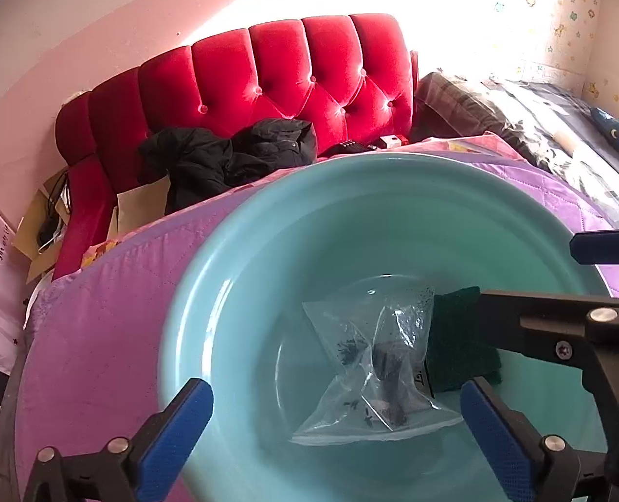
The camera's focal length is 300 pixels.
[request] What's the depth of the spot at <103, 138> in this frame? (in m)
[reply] Maybe 0.756 m.
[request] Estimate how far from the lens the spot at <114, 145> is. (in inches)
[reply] 30.7 in from the camera.
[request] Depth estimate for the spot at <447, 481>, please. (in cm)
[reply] Roughly 14.0 cm from the viewpoint.
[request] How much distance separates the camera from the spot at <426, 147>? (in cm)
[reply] 40.8 cm, roughly.
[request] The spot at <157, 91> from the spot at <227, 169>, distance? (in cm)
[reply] 37.9 cm or so.
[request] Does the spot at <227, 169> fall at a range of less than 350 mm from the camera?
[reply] No
